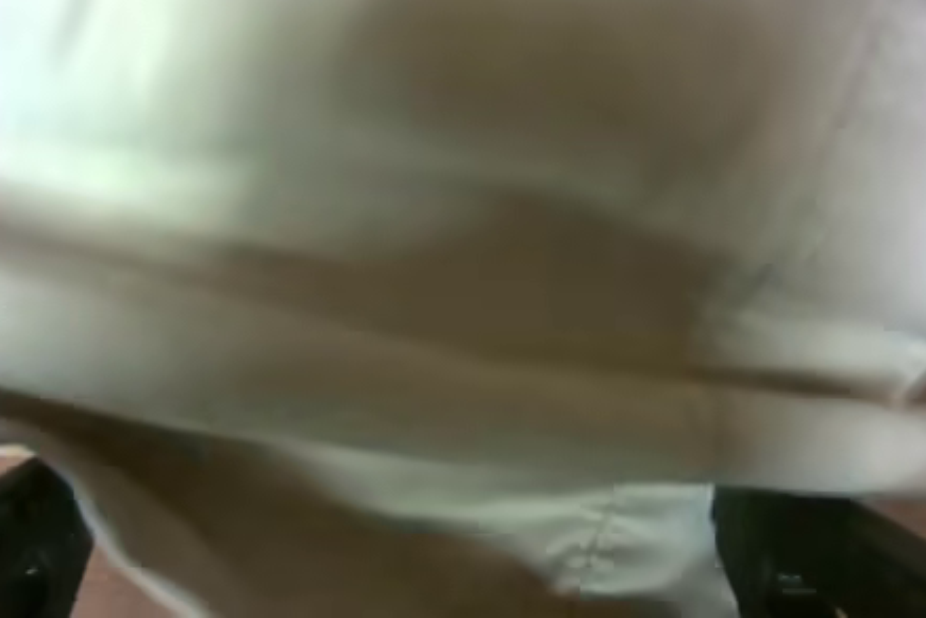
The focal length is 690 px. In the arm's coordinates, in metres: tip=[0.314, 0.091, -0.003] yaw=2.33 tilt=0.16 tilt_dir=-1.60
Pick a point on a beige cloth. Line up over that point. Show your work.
Beige cloth: pixel (488, 178)
Going straight down, the gripper lands at: (406, 470)
Gap right in the picture ≈ 0.009 m
Gap up in the picture ≈ 0.043 m
Picture right, in the arm's axes = (cos(yaw), sin(yaw)) = (cos(2.33), sin(2.33)) = (-0.688, 0.725)
Picture up, in the arm's axes = (-sin(yaw), cos(yaw)) = (-0.725, -0.688)
Move = gap right × picture right + gap up × picture up = 0.009 × (-0.688, 0.725) + 0.043 × (-0.725, -0.688) = (-0.037, -0.023) m
Target = tip + move = (0.314, 0.091) + (-0.037, -0.023) = (0.277, 0.068) m
Distance to move = √((-0.037)² + (-0.023)²) = 0.044 m
Lined up before moving (within 0.02 m)? 0.044 ≥ 0.02, so no
